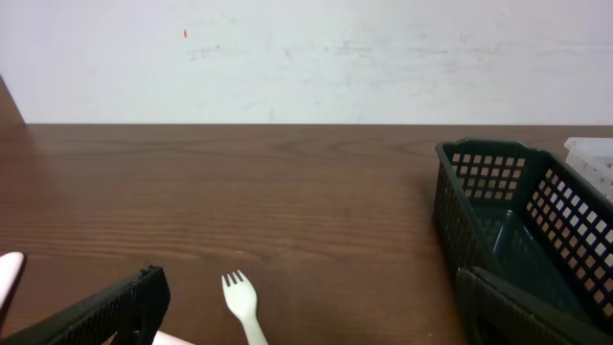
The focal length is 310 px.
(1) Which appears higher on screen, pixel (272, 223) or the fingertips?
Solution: pixel (272, 223)
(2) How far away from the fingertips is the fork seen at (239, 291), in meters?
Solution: 0.205 m
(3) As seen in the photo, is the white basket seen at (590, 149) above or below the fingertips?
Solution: above
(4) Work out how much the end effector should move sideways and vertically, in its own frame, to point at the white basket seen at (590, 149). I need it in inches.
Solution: right: 13.2 in, down: 2.6 in
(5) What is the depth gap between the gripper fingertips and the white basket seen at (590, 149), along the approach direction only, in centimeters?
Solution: 27.3 cm
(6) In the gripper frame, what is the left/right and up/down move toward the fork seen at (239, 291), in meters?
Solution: left: 0.061 m, down: 0.145 m
